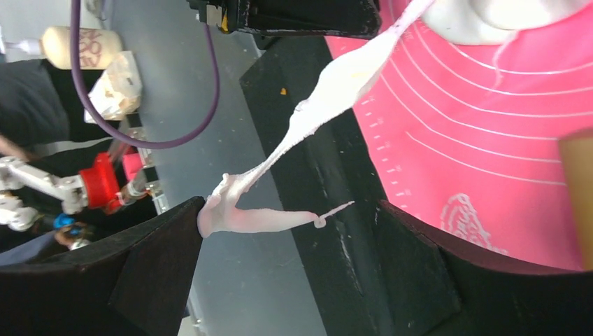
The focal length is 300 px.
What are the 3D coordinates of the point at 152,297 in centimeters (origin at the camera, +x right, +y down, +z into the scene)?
(-4.3, 4.0, 9.2)

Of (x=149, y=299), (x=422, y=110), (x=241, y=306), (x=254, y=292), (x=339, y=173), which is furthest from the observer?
(x=241, y=306)

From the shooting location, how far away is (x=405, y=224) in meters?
0.11

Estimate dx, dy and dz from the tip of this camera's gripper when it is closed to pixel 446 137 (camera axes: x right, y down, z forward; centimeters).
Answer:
(10.5, -3.8, 5.2)

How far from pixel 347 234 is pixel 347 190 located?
0.138 ft

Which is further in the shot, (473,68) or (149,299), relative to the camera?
(473,68)

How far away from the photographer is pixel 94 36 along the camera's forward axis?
0.59 metres

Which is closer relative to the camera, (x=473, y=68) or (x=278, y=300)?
(x=473, y=68)

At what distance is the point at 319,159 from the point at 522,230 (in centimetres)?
16.3

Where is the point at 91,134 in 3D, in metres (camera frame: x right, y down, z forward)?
(-0.919, -0.152, 1.367)

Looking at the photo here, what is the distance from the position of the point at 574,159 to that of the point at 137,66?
0.66 metres

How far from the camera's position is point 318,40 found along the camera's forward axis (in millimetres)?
263

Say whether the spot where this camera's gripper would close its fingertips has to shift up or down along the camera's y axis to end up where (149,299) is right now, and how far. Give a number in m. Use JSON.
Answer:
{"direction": "down", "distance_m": 0.022}

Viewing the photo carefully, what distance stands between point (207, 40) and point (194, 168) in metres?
0.20

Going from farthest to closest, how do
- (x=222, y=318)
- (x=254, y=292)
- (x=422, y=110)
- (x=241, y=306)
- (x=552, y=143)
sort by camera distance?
(x=222, y=318) → (x=241, y=306) → (x=254, y=292) → (x=422, y=110) → (x=552, y=143)

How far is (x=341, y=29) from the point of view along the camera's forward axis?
17.2cm

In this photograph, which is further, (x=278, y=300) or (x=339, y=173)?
(x=278, y=300)

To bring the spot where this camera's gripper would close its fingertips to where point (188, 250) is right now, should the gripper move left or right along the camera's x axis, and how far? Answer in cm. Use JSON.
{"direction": "left", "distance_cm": 4.0}

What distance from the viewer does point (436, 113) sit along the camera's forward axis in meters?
0.20

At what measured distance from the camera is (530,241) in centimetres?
17.8

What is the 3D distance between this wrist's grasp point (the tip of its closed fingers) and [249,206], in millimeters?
252

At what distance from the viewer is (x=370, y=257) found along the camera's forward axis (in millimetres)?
267

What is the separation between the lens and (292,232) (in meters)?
0.34

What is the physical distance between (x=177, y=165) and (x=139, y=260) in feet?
1.62

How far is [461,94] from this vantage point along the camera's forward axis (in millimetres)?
190

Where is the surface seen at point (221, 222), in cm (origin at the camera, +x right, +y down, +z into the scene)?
(-3.5, 2.6, 14.4)

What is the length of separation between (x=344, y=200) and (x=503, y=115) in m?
0.14
